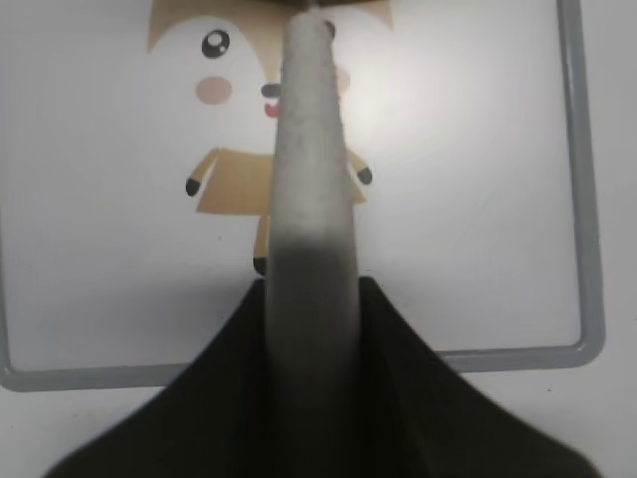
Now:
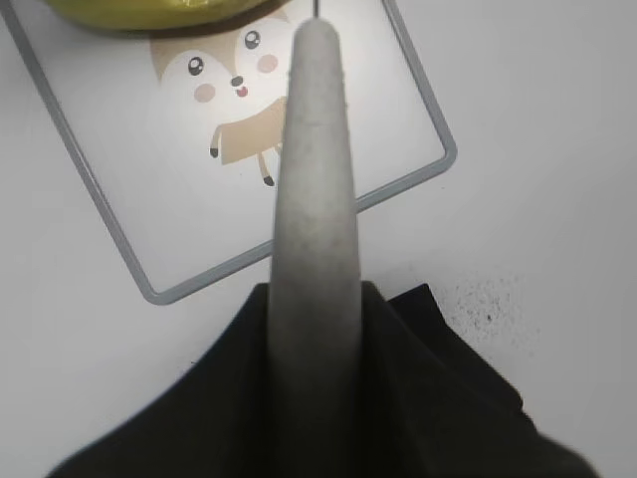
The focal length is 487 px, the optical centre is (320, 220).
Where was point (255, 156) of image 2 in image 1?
[255, 219]
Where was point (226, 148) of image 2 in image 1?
[214, 188]
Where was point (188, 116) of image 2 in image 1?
[176, 116]
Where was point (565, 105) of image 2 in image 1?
out of view
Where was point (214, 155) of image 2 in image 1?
[190, 192]
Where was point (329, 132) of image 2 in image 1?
moved
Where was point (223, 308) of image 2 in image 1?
hidden
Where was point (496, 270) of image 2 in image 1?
out of view
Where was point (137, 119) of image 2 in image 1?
[97, 92]
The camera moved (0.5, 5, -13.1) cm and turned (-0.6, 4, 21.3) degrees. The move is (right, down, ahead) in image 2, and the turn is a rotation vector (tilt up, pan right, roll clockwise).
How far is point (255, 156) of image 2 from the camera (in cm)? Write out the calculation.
Match in image 1: (255, 219)
Lens distortion: small
Corrected for the turn = (255, 219) rotated by (0.6, -4, -21.3) degrees = (224, 244)
Disparity in y = 244 - 156 = 88 px
Pixels from centre = 244 - 220 = 24 px
Depth = (focal length * move down - pixels from centre * move ahead) / disparity = (487 * 5 - 24 * (-13.1)) / 88 = (2435 - (-314.4)) / 88 = 2749.4 / 88 = 31.2 cm
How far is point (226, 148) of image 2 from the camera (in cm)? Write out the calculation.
Match in image 1: (214, 188)
Lens distortion: small
Corrected for the turn = (214, 188) rotated by (0.6, -4, -21.3) degrees = (173, 230)
Disparity in y = 230 - 148 = 82 px
Pixels from centre = 230 - 220 = 10 px
Depth = (focal length * move down - pixels from centre * move ahead) / disparity = (487 * 5 - 10 * (-13.1)) / 82 = (2435 - (-131)) / 82 = 2566 / 82 = 31.3 cm
